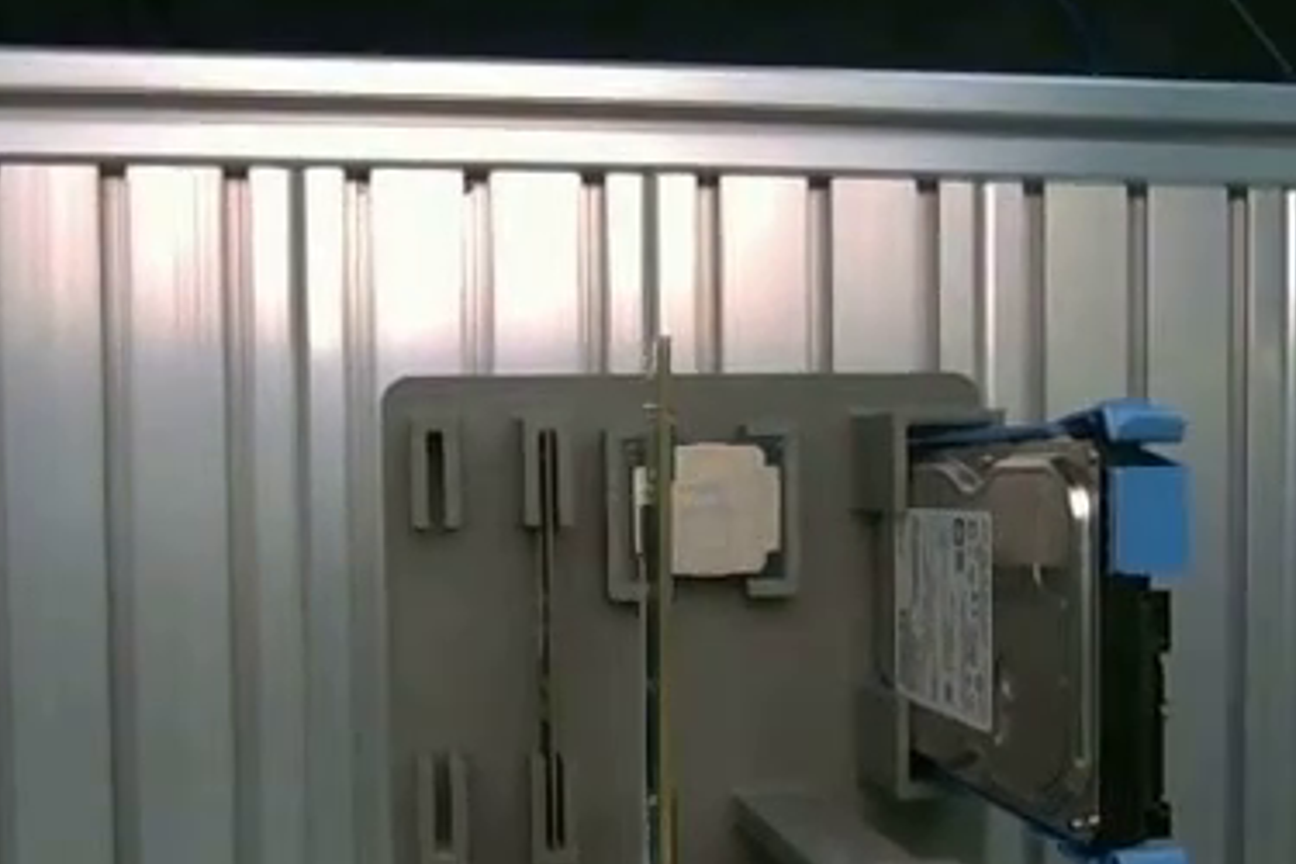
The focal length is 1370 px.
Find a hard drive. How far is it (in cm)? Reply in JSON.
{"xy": [1028, 644], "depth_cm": 35.7}
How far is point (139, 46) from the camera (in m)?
1.237
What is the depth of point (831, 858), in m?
0.382
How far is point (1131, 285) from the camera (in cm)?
49.5
